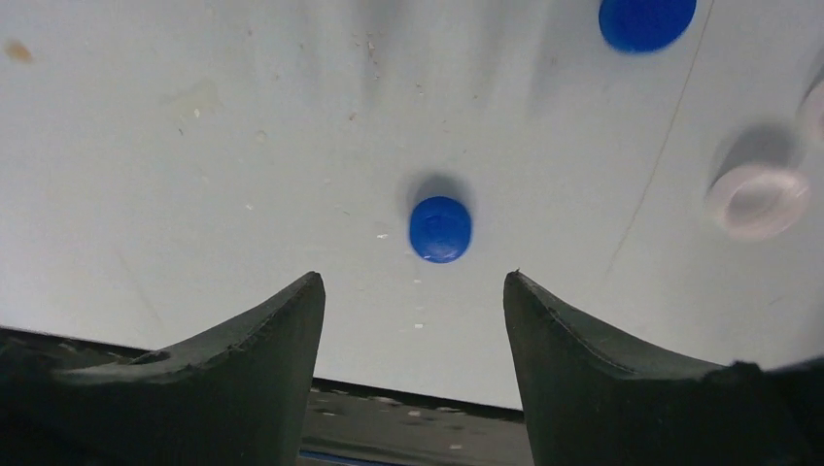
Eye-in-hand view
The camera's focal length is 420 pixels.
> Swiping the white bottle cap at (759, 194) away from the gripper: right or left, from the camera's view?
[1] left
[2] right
2
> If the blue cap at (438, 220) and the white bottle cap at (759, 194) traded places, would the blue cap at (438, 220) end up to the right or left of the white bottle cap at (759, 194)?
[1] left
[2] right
2
